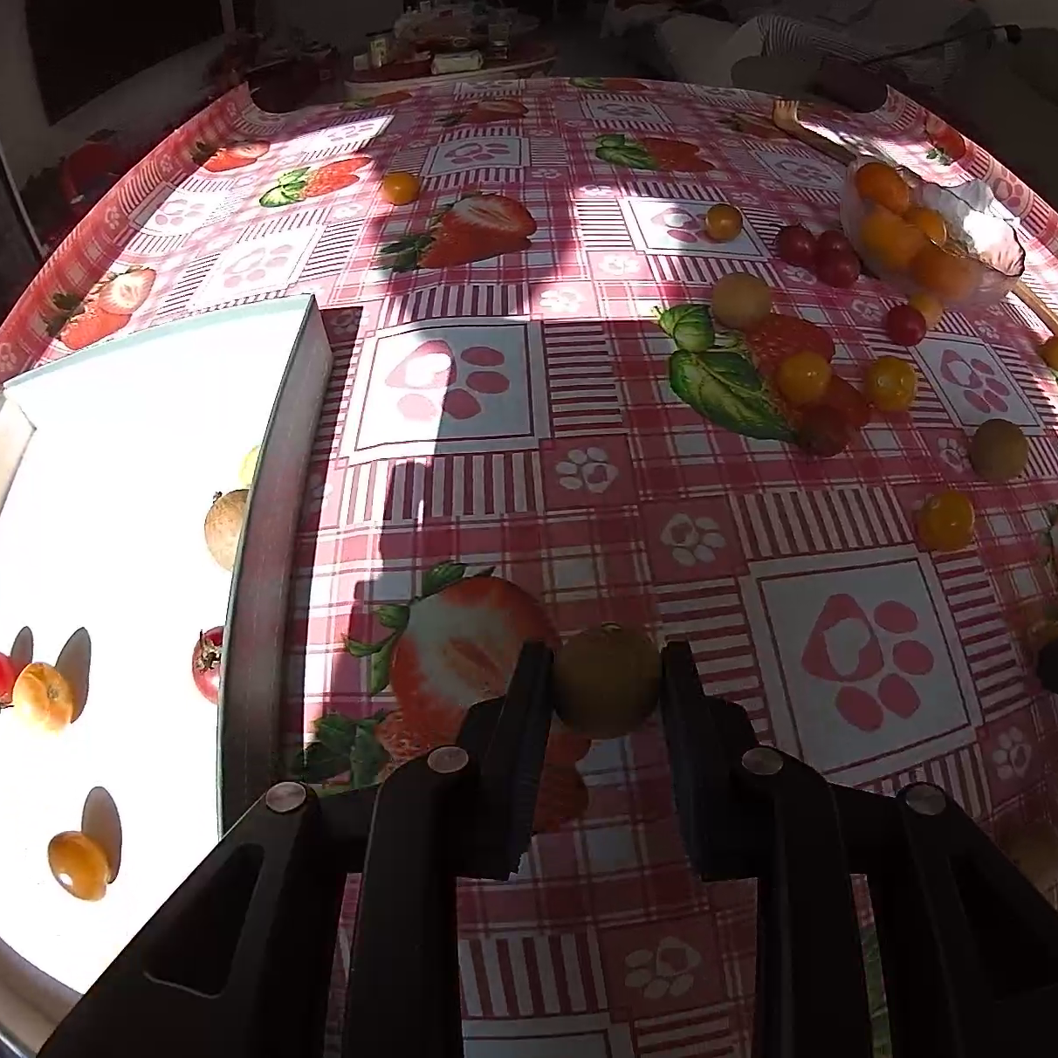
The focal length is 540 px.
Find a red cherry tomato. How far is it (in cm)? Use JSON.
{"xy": [793, 240], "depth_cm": 24.4}
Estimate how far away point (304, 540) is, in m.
0.153
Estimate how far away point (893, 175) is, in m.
0.243
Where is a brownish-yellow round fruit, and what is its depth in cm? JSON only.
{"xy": [608, 665], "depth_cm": 10.5}
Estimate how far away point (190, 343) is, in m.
0.165
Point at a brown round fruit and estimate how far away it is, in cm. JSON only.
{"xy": [996, 445], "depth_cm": 17.5}
